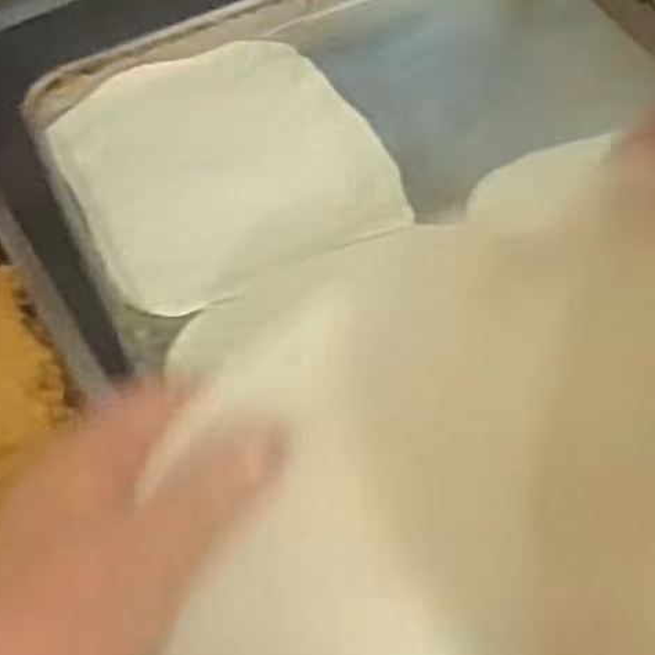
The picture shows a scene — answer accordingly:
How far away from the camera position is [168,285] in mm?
569

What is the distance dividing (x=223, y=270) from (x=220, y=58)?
166 mm

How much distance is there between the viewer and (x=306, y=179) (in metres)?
0.608

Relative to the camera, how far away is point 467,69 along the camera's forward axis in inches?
25.49

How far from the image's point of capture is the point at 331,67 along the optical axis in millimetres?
660

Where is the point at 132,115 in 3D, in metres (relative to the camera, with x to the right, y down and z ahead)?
(-0.123, -0.134, 0.637)

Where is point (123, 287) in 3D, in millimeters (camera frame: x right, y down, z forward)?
(-111, -23, 565)

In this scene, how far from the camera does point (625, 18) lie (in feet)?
2.196

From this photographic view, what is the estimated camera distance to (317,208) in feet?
1.957

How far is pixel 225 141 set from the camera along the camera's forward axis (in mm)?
628

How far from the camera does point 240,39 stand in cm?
66.7

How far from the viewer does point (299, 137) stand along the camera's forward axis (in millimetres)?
624

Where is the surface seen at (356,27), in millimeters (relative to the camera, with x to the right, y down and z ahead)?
(20, -207, 686)
